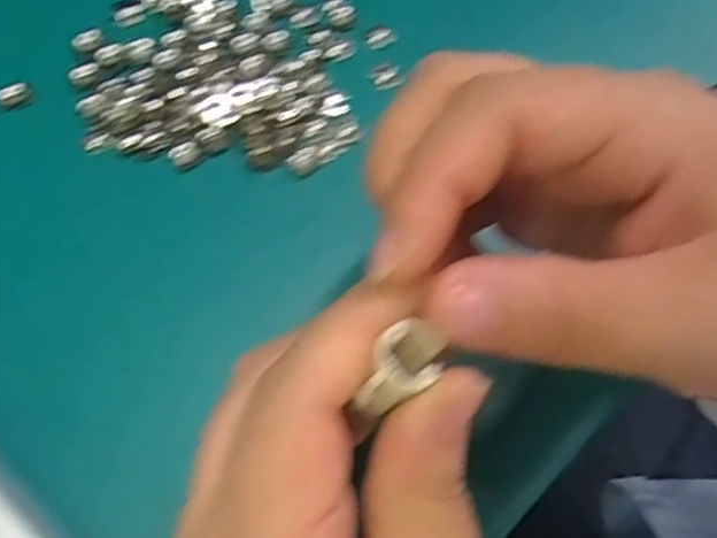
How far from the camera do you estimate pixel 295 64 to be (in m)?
0.259

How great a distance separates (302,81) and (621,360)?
0.519 ft

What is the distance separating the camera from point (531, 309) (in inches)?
5.67

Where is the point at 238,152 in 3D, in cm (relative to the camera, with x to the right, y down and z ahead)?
(-4.0, -3.9, 24.5)

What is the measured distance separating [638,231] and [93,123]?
18.1cm

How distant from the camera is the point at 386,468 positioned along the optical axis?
0.481 feet

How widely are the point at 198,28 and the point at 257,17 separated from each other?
22 mm

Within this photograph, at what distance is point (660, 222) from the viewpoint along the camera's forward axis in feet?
0.488

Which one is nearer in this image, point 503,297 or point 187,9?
point 503,297

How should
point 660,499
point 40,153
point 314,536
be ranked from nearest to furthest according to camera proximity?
point 314,536
point 40,153
point 660,499

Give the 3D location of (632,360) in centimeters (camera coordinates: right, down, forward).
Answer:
(5.4, 1.8, 14.5)

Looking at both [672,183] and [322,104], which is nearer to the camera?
[672,183]

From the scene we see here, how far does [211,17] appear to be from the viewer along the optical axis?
26.6 cm

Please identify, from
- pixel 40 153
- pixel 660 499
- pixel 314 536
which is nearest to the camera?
pixel 314 536

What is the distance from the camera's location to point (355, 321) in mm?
141

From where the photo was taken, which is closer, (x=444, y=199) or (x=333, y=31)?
(x=444, y=199)

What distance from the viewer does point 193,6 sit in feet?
0.874

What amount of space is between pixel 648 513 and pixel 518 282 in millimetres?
206

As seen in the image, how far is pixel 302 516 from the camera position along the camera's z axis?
0.131 metres

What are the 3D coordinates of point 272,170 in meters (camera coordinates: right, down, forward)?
(-0.029, -0.033, 0.245)

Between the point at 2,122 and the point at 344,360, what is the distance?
0.567ft

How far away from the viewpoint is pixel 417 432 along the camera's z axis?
145 millimetres

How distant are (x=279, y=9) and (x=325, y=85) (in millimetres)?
36
